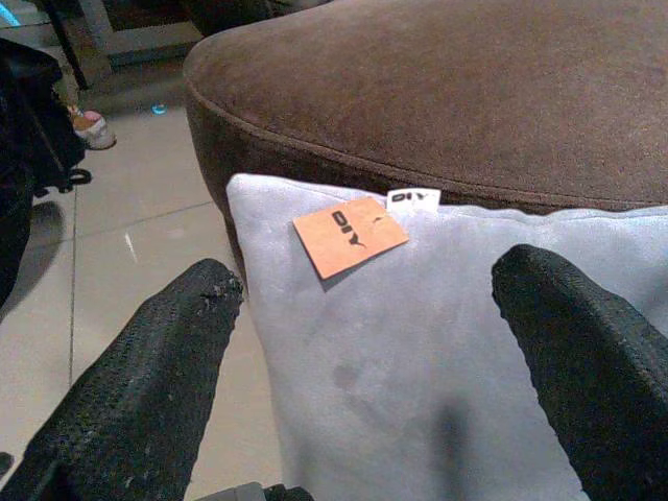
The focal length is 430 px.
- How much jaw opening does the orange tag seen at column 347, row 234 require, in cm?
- Looks like 5.0 centimeters.
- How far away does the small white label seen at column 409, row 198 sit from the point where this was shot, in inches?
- Roughly 9.7 inches from the viewpoint.
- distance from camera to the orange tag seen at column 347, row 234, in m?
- The orange tag seen at column 347, row 234 sits about 0.237 meters away.
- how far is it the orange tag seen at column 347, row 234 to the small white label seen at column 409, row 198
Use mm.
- Estimated: 43 millimeters.
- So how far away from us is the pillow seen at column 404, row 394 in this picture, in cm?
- Estimated at 21.2 centimeters.
